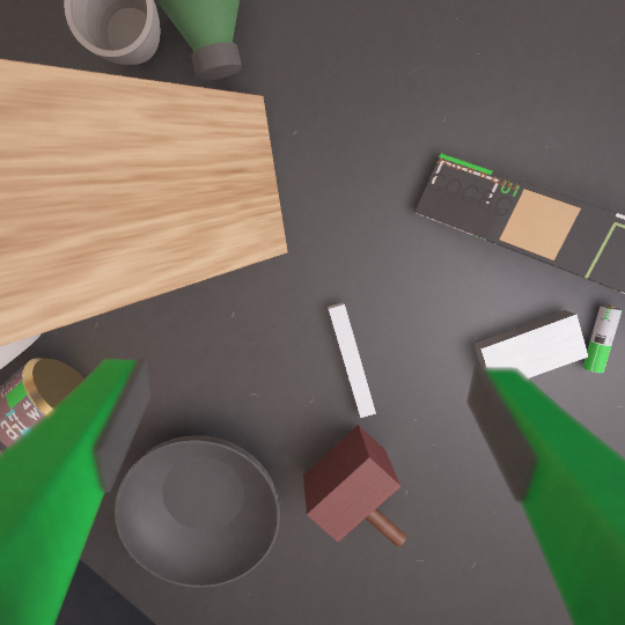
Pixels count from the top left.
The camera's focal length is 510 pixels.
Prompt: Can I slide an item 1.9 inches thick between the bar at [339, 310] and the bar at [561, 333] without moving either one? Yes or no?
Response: yes

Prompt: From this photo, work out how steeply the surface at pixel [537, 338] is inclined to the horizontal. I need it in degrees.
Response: ~0 degrees

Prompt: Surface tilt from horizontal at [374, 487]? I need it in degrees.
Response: ~0 degrees

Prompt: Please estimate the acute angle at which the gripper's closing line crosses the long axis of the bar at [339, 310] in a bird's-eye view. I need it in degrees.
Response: ~72 degrees

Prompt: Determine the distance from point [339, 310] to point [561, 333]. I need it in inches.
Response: ~6.5 inches

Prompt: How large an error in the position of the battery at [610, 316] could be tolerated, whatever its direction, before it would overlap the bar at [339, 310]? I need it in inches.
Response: ~6.5 inches

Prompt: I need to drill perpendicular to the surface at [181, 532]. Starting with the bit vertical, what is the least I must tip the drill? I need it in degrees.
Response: ~24 degrees

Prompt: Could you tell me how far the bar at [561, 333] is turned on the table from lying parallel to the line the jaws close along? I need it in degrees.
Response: ~22 degrees

